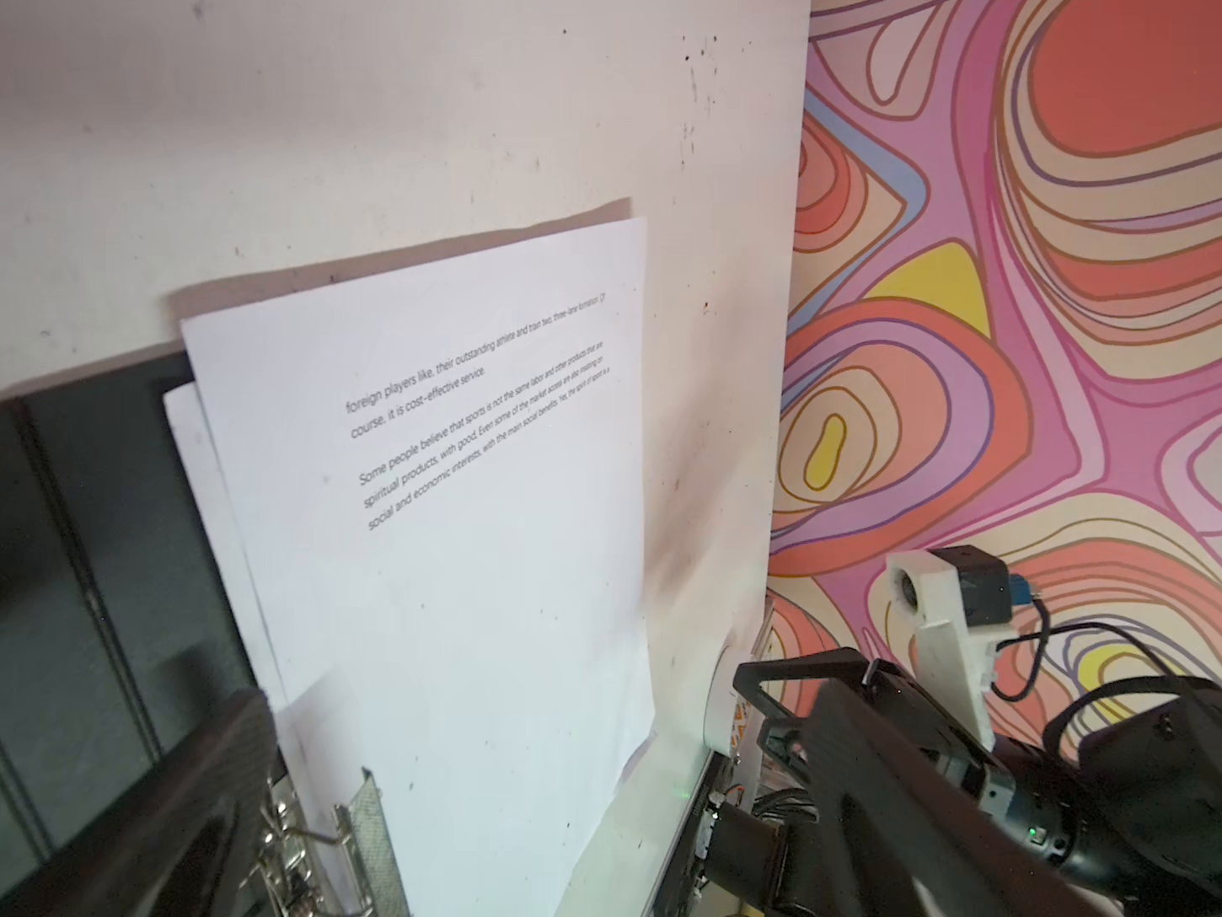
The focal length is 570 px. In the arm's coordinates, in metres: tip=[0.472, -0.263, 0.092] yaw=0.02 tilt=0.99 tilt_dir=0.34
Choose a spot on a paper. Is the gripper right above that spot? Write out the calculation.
Paper: at (426, 402)
Where the gripper would land: (270, 597)
Offset right in the picture ≈ 0.053 m
Offset up in the picture ≈ 0.036 m
Picture right, in the arm's axes = (cos(yaw), sin(yaw)) = (cos(0.02), sin(0.02)) = (1.000, 0.020)
Picture up, in the arm's axes = (-sin(yaw), cos(yaw)) = (-0.020, 1.000)
Move = offset right · picture right + offset up · picture up = 0.053 · (1.000, 0.020) + 0.036 · (-0.020, 1.000) = (0.052, 0.037) m
Goal = tip + move = (0.472, -0.263) + (0.052, 0.037) = (0.524, -0.226) m
Distance to move = √(0.052² + 0.037²) = 0.064 m
Lined up (within 0.02 m)? 0.064 ≥ 0.02, so no
